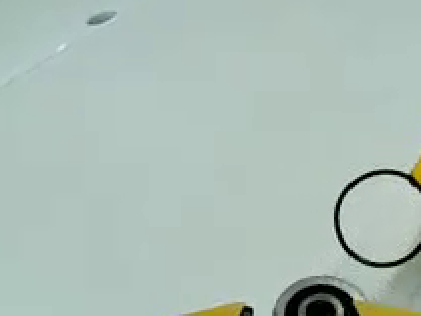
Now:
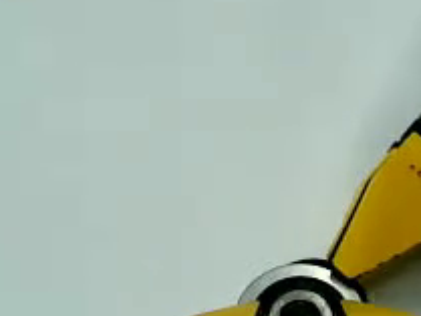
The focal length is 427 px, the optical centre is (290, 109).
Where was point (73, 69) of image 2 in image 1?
[160, 116]
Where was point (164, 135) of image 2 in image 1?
[235, 176]
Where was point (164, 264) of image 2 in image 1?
[227, 271]
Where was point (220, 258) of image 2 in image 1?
[271, 270]
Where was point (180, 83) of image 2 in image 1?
[250, 135]
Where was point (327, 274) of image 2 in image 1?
[345, 282]
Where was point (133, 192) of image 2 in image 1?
[208, 217]
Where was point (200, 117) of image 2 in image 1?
[264, 164]
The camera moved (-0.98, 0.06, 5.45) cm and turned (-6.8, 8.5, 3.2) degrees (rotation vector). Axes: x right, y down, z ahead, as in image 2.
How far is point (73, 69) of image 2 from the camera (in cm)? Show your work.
Match in image 1: (160, 116)
Lens distortion: too large to triangulate
Depth by eye ≈ 24.2 cm
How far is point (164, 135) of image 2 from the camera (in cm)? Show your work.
Match in image 1: (235, 176)
Lens distortion: too large to triangulate
Depth by eye ≈ 20.2 cm
